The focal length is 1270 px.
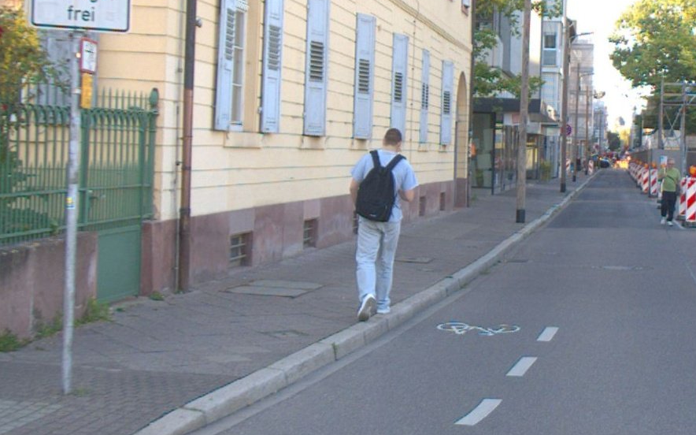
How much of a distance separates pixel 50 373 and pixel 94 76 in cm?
496

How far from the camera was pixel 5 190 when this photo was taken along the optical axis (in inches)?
391

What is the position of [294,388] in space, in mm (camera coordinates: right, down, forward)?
(-353, 1081, 8602)

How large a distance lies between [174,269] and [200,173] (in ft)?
4.01

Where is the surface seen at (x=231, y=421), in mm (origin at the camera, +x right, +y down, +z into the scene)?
(-676, 1133, 7614)

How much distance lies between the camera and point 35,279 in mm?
10119

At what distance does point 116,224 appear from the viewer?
12.0 metres

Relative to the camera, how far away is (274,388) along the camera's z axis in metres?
8.68

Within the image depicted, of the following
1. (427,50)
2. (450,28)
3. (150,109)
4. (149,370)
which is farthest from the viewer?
(450,28)

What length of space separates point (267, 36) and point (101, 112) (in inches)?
186

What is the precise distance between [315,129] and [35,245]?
8.78 metres

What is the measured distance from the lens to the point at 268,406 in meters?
7.83

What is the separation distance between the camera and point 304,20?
1815 centimetres

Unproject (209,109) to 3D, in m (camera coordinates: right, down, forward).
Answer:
(-1.51, -1.14, 14.14)

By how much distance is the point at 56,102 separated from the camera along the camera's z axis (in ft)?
34.7

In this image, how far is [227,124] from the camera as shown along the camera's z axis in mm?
14617

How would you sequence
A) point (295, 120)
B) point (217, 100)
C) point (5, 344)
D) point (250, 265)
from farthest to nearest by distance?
point (295, 120) → point (250, 265) → point (217, 100) → point (5, 344)

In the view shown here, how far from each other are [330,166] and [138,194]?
25.2 ft

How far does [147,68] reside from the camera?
42.2 ft

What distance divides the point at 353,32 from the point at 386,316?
10.3 meters

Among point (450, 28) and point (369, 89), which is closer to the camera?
point (369, 89)

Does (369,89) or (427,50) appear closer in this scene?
(369,89)

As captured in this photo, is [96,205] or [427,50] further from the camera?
[427,50]
